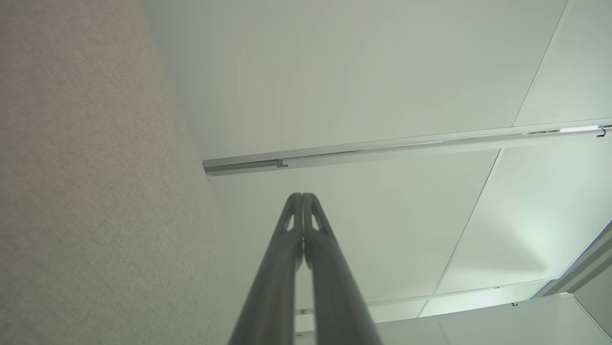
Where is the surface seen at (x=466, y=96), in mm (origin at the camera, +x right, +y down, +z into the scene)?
(460, -245, 655)

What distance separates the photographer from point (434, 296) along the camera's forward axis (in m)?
1.332

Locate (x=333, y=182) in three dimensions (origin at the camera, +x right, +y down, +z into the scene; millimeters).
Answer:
(98, 0, 814)

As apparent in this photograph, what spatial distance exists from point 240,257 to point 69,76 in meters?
0.934

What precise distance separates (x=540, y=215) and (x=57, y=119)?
1.481m

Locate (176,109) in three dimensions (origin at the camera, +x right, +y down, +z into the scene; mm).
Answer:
(-186, -104, 337)

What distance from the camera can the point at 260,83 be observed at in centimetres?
59.6

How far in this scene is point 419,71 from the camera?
1.992ft

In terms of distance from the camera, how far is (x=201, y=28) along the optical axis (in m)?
0.509

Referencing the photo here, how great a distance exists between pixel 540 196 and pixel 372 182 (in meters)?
0.731

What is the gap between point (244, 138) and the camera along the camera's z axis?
0.683 metres

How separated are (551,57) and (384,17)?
489 mm

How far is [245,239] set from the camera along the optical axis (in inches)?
37.26

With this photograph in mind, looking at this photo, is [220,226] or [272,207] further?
[272,207]

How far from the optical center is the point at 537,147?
775 millimetres

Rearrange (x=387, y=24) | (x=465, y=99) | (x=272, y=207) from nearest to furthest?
1. (x=387, y=24)
2. (x=465, y=99)
3. (x=272, y=207)

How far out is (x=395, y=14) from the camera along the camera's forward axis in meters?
0.527

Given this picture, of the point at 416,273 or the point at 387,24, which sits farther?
the point at 416,273

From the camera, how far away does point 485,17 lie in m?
0.534

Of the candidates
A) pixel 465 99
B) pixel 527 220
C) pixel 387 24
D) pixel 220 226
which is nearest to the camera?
pixel 220 226

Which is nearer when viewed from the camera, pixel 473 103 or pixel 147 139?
pixel 147 139

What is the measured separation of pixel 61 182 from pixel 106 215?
0.141ft

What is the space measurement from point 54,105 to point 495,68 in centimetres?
85.5
